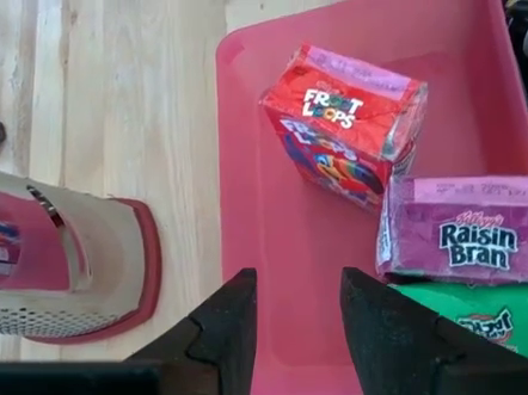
Distance from the claw tips to the purple carton at 479,227 is estimated at 0.092 m.
Compared with the jaws, the red carton at 345,119 is off to the right.
Before approaching the pink tray at 270,322, the arm must first move 0.003 m to the left and 0.122 m down.
Using the gripper's own axes, the move from the fingertips to the green carton at 497,321 is 0.081 m to the right, 0.034 m down and 0.029 m forward.
In my own camera frame, to point at the red carton at 345,119 I have to go up.
